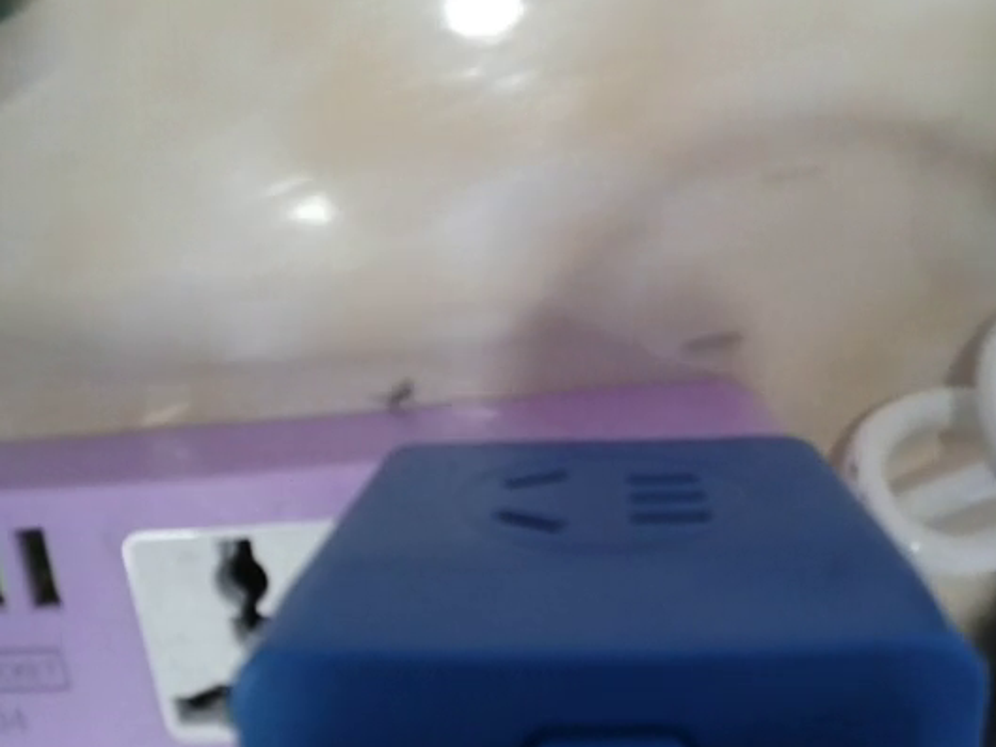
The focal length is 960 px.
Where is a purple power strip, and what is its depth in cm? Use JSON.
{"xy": [81, 719], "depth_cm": 12.8}
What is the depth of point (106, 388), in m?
0.154
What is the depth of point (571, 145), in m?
0.151
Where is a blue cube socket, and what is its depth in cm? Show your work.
Position in the image: (571, 625)
Edges: (270, 625), (949, 625)
Size in the image = 949 - 270 = 679 px
Real size ≈ 5.0 cm
Distance = focal length * real size / size in the image = 960 * 5.0 / 679 = 7.1 cm
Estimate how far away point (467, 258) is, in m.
0.153
